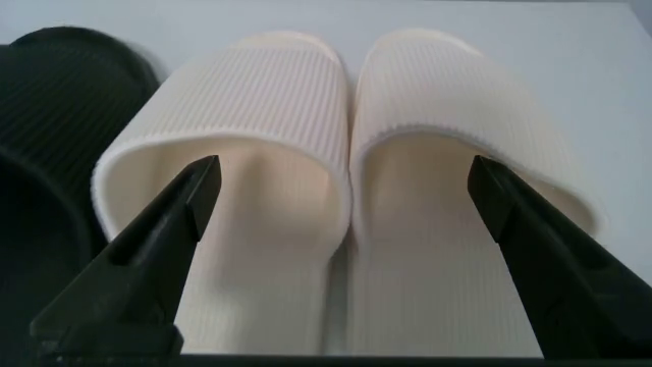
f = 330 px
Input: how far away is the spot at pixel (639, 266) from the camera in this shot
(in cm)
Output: 17.5 cm
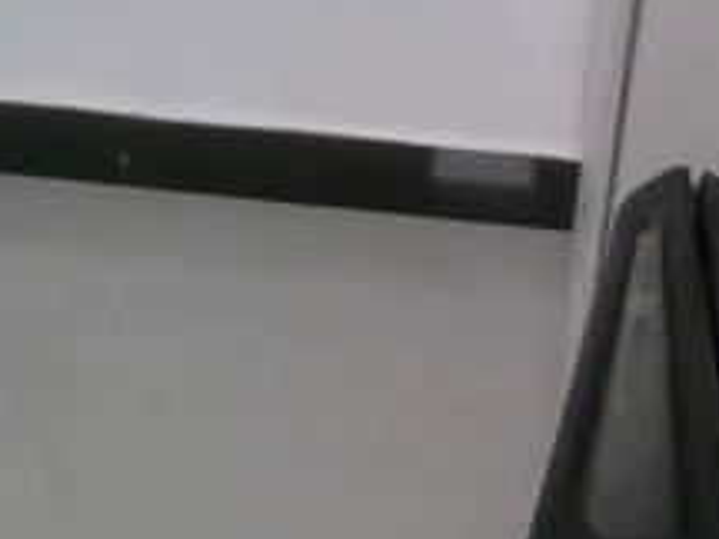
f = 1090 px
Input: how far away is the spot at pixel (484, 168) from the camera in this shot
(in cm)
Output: 62.8 cm
